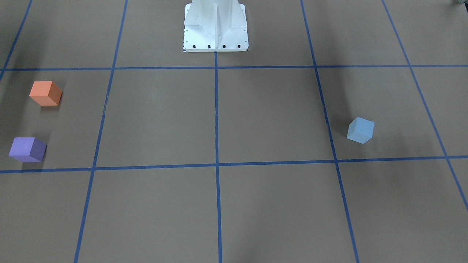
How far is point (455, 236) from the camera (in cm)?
77.8
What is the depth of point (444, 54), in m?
1.082
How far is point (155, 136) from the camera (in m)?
0.868
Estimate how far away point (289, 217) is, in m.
0.777
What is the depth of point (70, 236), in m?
0.723
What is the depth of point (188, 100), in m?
0.925
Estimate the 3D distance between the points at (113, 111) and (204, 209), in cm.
47.4
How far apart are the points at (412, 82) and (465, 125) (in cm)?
23.8
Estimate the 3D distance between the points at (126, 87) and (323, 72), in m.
0.764
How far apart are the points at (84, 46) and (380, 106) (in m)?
1.181
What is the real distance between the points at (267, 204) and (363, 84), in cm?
62.4
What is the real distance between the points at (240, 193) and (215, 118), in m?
0.284
